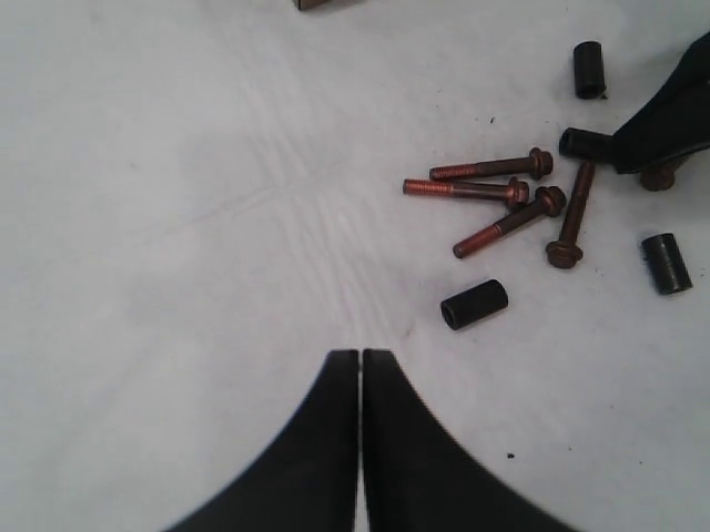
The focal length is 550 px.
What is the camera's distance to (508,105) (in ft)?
1.140

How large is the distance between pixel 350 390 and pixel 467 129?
0.271 meters

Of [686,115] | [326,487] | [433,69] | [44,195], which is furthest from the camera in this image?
[433,69]

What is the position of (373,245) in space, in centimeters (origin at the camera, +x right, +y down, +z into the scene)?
(1.0, 0.2, 31.0)

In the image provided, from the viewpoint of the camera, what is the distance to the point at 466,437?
28.3cm

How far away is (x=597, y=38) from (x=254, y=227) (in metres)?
0.262

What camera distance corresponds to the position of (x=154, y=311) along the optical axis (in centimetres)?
28.8

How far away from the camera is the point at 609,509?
27.9 cm

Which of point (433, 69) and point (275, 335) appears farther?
point (433, 69)

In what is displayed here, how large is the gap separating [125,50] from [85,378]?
194mm

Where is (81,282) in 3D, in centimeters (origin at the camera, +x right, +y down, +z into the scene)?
(-14.4, 2.1, 28.9)

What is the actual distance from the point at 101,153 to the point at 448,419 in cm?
24.0

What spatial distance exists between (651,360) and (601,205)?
9.3 centimetres

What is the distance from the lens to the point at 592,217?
32.8cm

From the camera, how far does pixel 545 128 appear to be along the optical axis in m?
0.345

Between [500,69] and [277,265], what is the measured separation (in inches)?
7.59

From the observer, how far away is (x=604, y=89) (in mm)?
348

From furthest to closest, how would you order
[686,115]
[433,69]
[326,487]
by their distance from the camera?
[433,69] → [686,115] → [326,487]

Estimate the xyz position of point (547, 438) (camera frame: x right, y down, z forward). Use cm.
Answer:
(9.9, 10.2, 28.7)

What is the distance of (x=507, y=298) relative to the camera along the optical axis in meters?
0.296

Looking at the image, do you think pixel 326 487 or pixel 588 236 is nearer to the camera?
pixel 326 487

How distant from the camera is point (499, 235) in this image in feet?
1.031

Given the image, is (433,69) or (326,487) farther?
(433,69)
